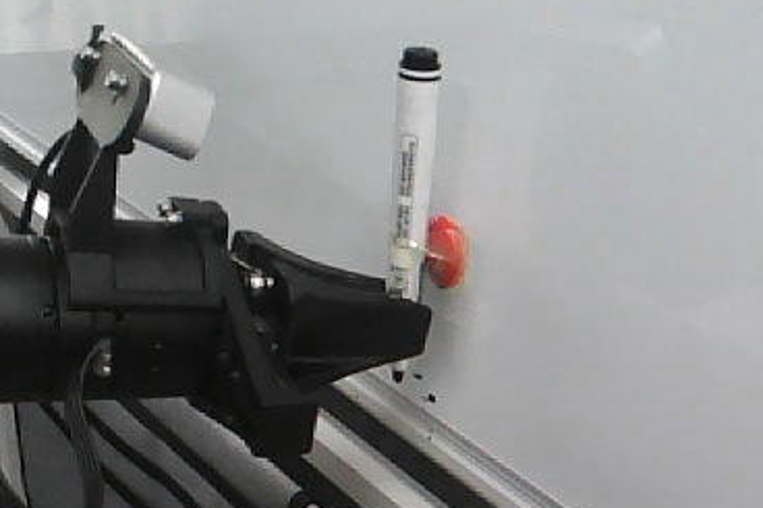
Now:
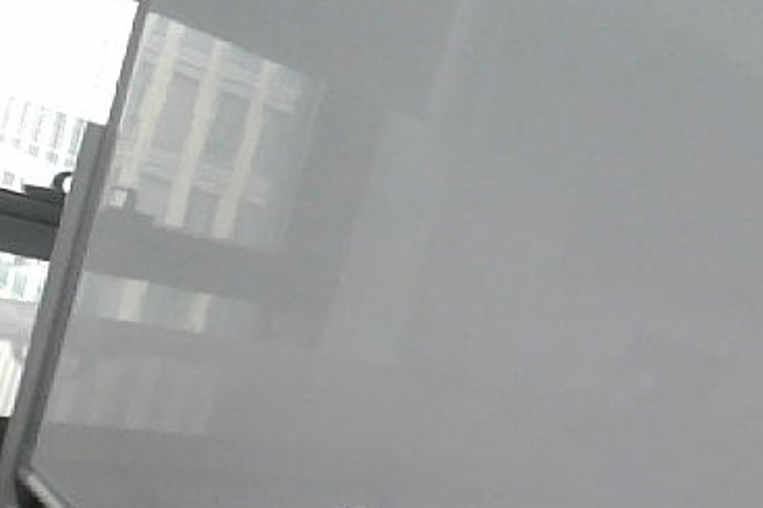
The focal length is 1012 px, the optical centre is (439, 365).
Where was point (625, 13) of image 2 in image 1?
out of view
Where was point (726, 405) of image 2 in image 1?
out of view
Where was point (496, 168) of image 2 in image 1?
out of view
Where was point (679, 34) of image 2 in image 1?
out of view
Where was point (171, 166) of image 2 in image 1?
out of view
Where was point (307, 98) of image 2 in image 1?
out of view
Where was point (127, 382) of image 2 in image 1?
out of view
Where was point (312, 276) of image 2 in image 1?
out of view
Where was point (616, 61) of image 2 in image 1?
out of view
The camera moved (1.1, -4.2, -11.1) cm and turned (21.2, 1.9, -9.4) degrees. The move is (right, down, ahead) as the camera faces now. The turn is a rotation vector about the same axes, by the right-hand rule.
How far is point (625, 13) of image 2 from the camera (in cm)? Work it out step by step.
Same point in image 1: out of view, so can't triangulate
Depth ≈ 44.2 cm
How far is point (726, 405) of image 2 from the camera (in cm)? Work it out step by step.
Same point in image 1: out of view, so can't triangulate
Depth ≈ 38.3 cm
